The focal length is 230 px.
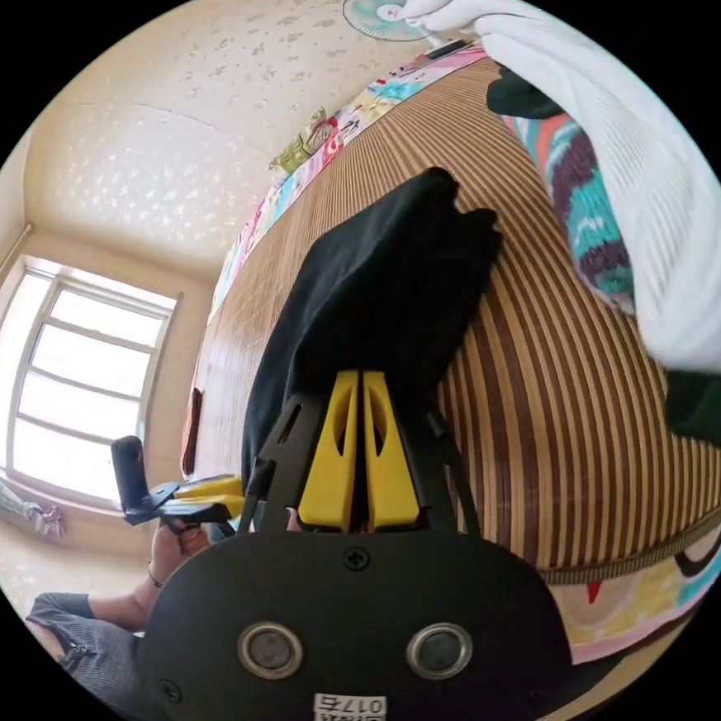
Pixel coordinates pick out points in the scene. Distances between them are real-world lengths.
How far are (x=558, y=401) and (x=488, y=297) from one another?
7.8 cm

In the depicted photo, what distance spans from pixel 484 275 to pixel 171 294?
2.24m

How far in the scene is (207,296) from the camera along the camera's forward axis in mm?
1728

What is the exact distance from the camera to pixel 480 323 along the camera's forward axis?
0.446ft

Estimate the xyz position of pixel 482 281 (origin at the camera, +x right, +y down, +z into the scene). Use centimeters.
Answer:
(8.2, -5.4, 13.9)

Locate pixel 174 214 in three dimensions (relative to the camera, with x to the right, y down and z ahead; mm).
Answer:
(-1284, -1065, 1114)

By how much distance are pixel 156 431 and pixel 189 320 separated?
928mm

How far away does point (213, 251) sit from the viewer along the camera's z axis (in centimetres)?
153.0

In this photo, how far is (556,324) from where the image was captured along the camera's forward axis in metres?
0.10

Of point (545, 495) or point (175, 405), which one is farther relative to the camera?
point (175, 405)

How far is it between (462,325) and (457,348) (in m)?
0.01

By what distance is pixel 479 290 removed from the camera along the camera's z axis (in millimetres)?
139

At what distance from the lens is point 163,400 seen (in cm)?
131.1

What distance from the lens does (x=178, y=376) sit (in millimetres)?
1432

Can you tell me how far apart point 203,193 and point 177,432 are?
5.460 ft

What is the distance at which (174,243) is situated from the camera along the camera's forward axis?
1.33 m

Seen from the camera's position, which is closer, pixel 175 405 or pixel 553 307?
pixel 553 307

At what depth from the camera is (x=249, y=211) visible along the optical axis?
1.27 m

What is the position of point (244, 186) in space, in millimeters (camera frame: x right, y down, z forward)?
(-700, -1100, 1098)

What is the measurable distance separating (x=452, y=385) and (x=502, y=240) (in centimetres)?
11.3
